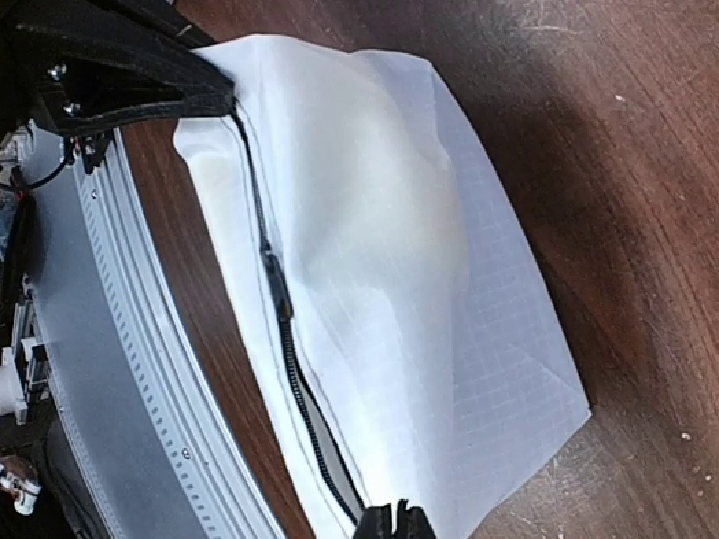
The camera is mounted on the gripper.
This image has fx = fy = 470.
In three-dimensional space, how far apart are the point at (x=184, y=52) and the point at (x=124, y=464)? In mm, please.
around 528 millimetres
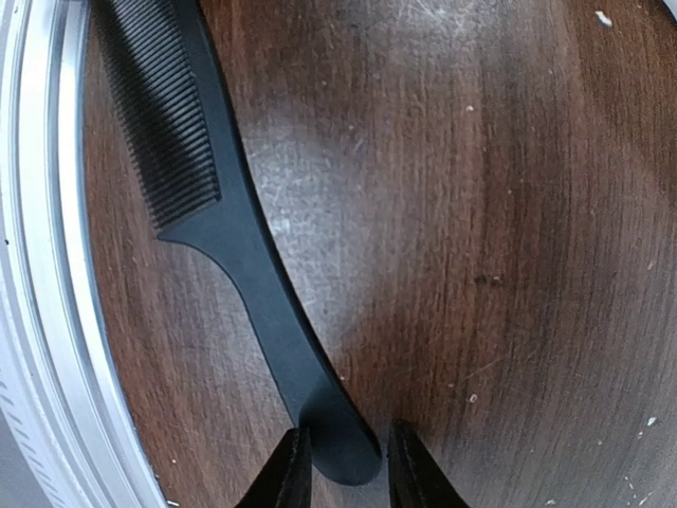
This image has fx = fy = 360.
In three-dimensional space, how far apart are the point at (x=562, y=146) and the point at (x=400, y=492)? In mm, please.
around 95 millimetres
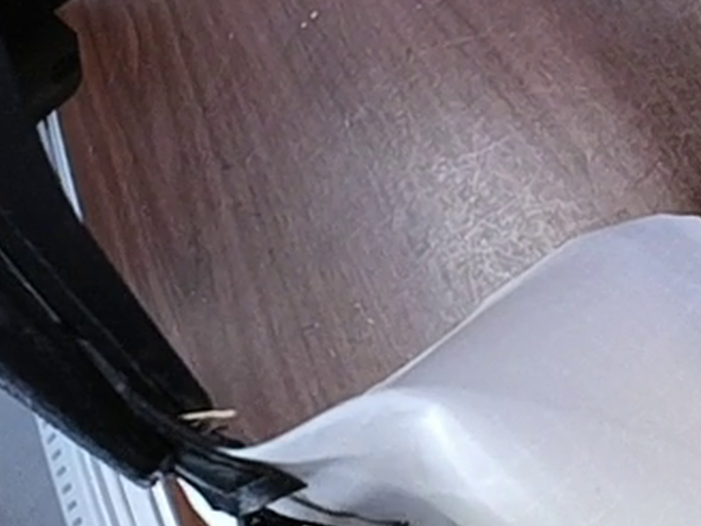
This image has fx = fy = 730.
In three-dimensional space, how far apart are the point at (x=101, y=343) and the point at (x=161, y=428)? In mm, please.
around 13 millimetres
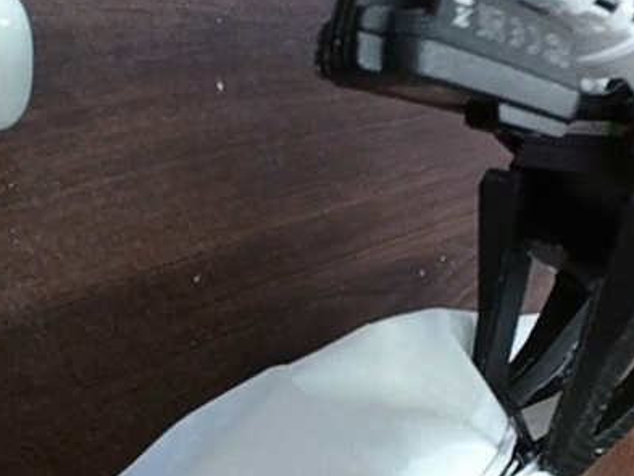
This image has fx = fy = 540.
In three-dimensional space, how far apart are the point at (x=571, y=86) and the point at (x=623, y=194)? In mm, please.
around 37 millimetres
